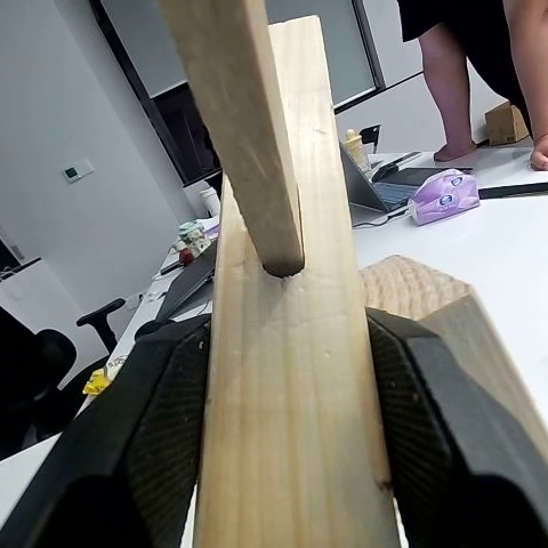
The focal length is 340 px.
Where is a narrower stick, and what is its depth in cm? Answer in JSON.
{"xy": [239, 114], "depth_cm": 5.5}
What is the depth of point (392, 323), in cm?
8.3
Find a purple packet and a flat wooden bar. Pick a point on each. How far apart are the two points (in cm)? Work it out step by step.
Purple packet: at (449, 194), depth ≈ 68.5 cm
Flat wooden bar: at (290, 331), depth ≈ 8.5 cm
Difference across the image ≈ 39.3 cm
Depth difference = 68.5 - 8.5 = 60.0 cm
Distance = √(difference across the image² + depth difference²) = √(39.3² + 60.0²) = 71.7 cm
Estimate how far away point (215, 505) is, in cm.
7.1
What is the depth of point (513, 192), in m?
0.67
